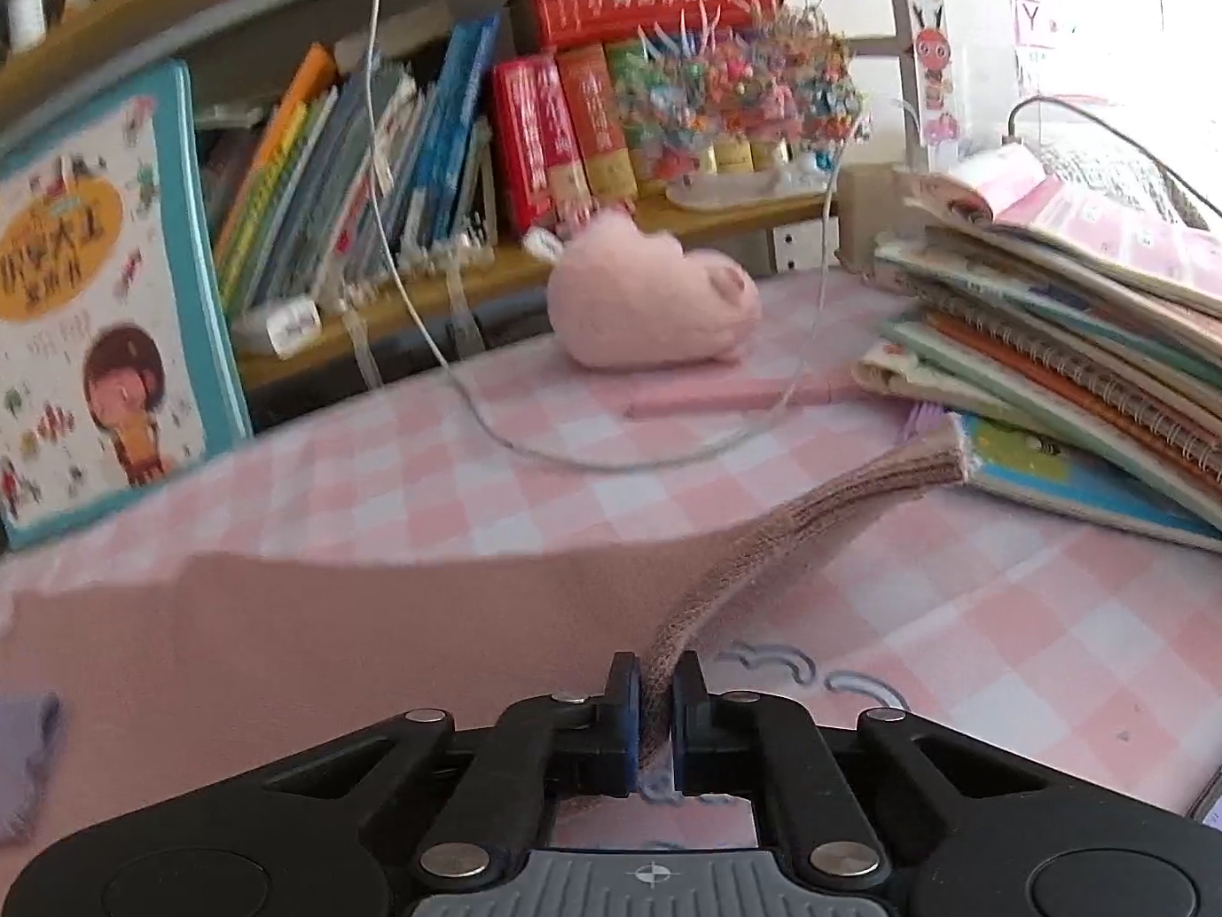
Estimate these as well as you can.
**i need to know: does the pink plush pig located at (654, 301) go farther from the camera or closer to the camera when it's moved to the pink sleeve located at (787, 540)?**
closer

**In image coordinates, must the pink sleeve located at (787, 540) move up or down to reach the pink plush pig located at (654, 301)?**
up

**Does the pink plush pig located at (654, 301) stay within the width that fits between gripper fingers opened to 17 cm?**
yes

